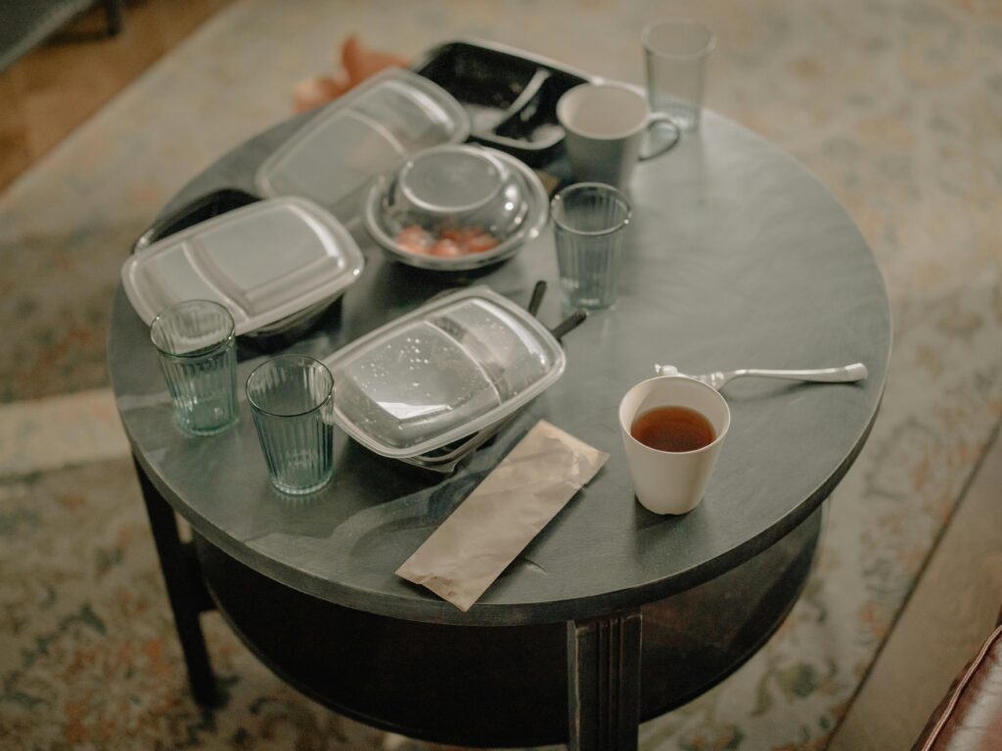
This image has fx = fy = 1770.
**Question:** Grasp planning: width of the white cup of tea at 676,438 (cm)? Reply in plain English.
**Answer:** A grasp on the white cup of tea at 676,438 requires a jaw opening of about 8 centimeters.

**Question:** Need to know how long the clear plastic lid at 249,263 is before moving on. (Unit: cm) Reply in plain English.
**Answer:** The maximum extent of the clear plastic lid at 249,263 is roughly 20 centimeters.

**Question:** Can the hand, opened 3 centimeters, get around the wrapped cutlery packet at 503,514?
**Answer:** no

